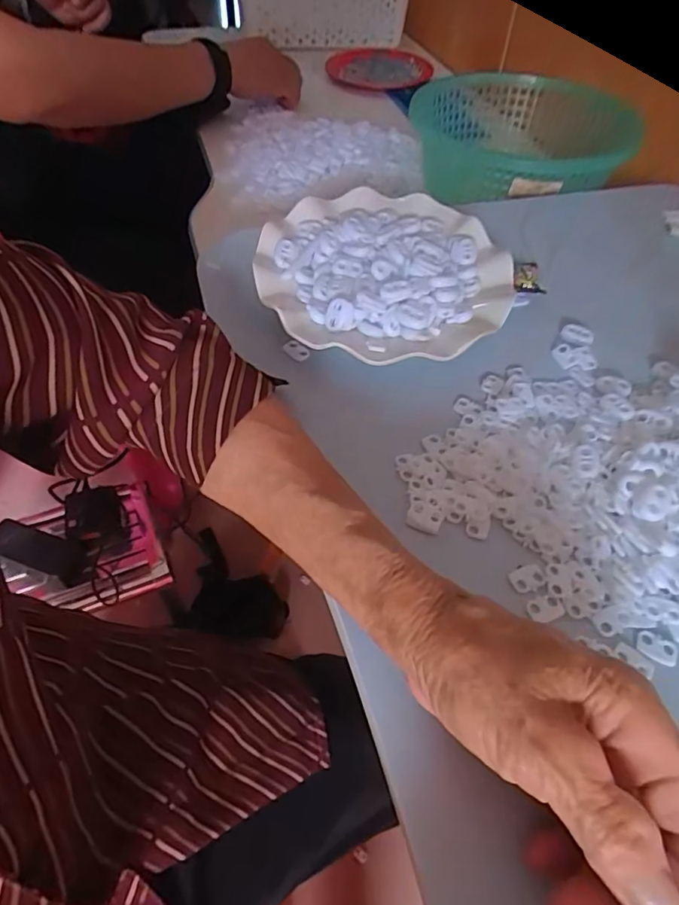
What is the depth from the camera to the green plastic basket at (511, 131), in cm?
56.0
